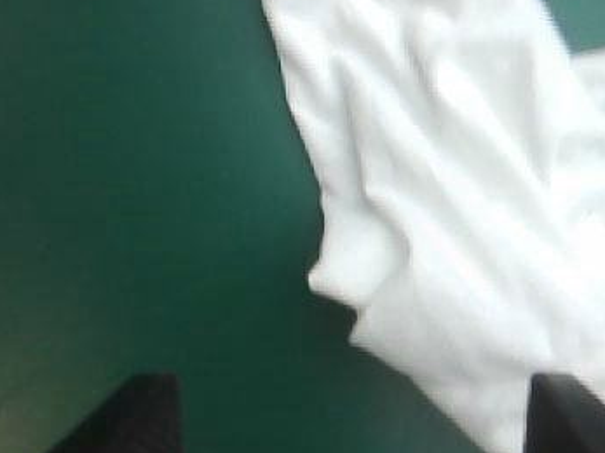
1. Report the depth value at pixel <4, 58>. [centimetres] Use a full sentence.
In camera coordinates, pixel <4, 58> has a depth of 27.6 centimetres.
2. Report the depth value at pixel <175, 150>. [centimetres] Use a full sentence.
In camera coordinates, pixel <175, 150> has a depth of 27.3 centimetres.
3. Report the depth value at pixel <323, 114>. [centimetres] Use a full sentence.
In camera coordinates, pixel <323, 114> has a depth of 26.8 centimetres.
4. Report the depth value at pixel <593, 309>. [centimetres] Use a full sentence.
In camera coordinates, pixel <593, 309> has a depth of 26.2 centimetres.
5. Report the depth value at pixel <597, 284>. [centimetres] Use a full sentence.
In camera coordinates, pixel <597, 284> has a depth of 26.4 centimetres.
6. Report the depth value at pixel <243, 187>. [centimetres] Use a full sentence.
In camera coordinates, pixel <243, 187> has a depth of 27.2 centimetres.
